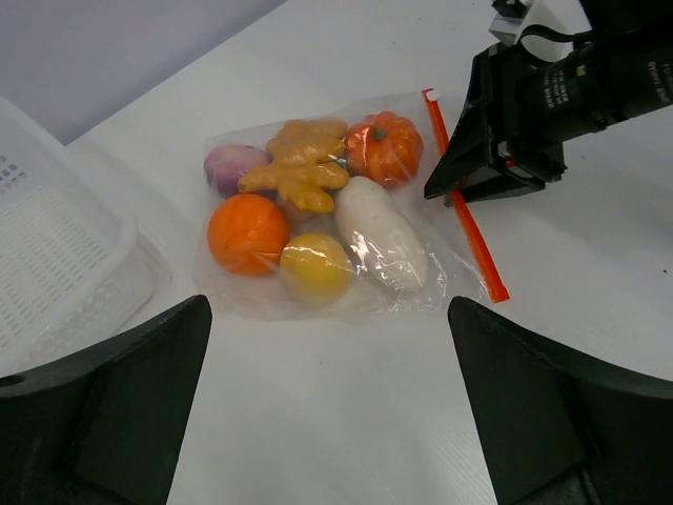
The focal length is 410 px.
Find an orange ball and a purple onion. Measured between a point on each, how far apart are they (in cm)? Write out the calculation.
Orange ball: at (248, 235), depth ≈ 35.1 cm
Purple onion: at (233, 166), depth ≈ 39.8 cm
Gap across the image ≈ 7.3 cm
Depth gap = 39.8 - 35.1 = 4.7 cm
Total distance = √(gap across the image² + depth gap²) = √(7.3² + 4.7²) = 8.7 cm
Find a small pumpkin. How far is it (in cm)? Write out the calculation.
Position in the image: (384, 147)
Opposite edges: (347, 132), (418, 162)
Apparent span = √((418 - 347)² + (162 - 132)²) = 77 px
Real span ≈ 7.8 cm
Distance from the camera = focal length × real span / apparent span = 410 × 7.8 / 77 = 41.5 cm
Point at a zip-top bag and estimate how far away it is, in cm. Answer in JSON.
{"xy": [447, 262], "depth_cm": 38.1}
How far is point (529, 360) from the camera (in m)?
0.092
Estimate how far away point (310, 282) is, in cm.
34.7
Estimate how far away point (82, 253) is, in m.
0.457
